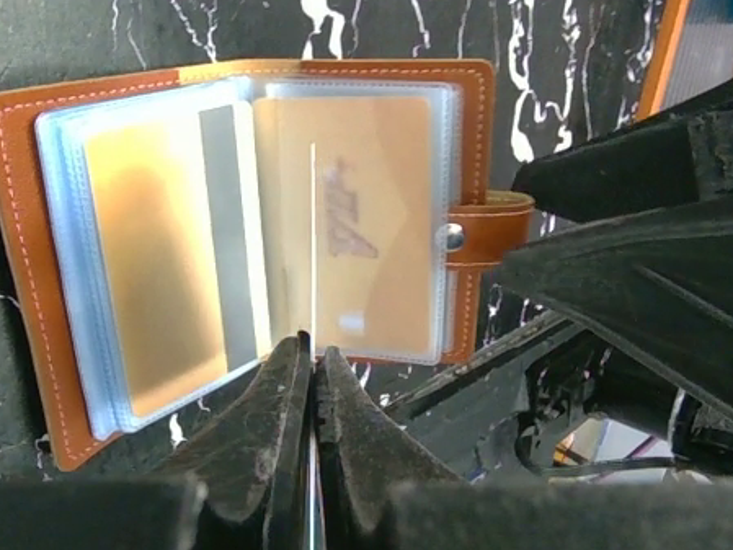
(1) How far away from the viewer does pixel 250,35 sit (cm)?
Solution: 21.5 cm.
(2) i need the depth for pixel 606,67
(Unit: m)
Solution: It's roughly 0.411 m from the lens.
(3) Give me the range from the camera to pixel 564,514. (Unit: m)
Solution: Estimated at 0.034 m.
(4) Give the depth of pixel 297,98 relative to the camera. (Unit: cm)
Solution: 21.0 cm, roughly.
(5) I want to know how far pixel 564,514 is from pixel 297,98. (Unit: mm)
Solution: Around 190 mm.
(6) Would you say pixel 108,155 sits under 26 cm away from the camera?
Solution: Yep
